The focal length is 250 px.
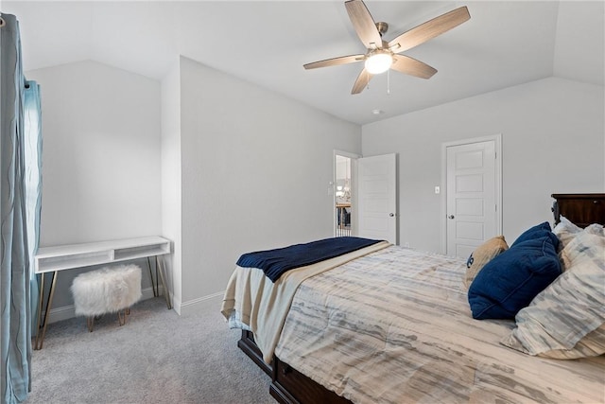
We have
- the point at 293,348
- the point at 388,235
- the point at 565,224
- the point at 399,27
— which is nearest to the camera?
the point at 293,348

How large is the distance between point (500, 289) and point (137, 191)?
3447mm

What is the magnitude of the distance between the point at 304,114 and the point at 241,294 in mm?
2956

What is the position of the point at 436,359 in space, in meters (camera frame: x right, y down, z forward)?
(0.51, 0.60, 0.96)

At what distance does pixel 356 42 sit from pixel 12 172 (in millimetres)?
2637

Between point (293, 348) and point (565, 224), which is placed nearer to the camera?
point (293, 348)

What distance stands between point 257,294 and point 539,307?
4.85 feet

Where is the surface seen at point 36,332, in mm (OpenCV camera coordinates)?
(-2307, 1131, 2182)

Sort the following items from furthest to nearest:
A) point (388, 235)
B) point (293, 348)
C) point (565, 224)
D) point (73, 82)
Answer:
point (388, 235), point (73, 82), point (565, 224), point (293, 348)

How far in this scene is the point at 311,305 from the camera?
4.68ft

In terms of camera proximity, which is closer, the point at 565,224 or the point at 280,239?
the point at 565,224

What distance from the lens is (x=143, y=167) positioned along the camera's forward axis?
119 inches

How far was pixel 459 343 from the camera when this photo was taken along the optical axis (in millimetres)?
964

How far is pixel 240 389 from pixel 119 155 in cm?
272

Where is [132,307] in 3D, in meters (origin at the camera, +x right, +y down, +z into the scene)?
(-1.88, 1.16, 2.79)

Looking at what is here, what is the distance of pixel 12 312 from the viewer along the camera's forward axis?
4.55 ft

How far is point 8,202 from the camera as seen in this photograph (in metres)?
1.30

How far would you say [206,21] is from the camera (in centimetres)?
212

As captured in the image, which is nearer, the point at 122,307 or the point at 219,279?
the point at 122,307

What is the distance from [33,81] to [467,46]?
390 cm

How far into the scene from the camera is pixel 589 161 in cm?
290

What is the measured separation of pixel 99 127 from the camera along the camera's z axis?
9.04ft

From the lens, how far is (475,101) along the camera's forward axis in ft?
12.1
